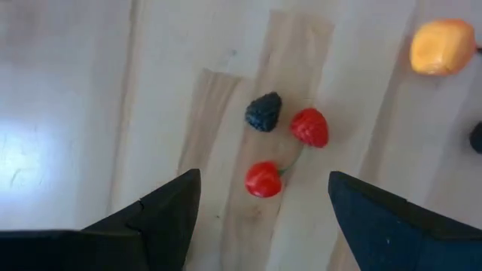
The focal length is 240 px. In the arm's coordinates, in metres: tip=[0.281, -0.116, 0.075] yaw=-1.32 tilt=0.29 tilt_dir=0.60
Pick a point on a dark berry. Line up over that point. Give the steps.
Dark berry: pixel (263, 111)
Spot straight below the gripper: (267, 155)
Offset right in the image ≈ -0.003 m
Offset up in the image ≈ 0.032 m
Image right, in the arm's axes = (cos(yaw), sin(yaw)) = (cos(-1.32), sin(-1.32)) = (0.248, -0.969)
Image up, in the arm's axes = (-sin(yaw), cos(yaw)) = (0.969, 0.248)
Move = offset right * image right + offset up * image up = -0.003 * (0.248, -0.969) + 0.032 * (0.969, 0.248) = (0.030, 0.011) m
Target = tip + move = (0.281, -0.116) + (0.030, 0.011) = (0.311, -0.105) m
Length of the move = sqrt(0.030^2 + 0.011^2) = 0.032 m
Lined up before the move (within 0.02 m)? 0.032 >= 0.02, so no
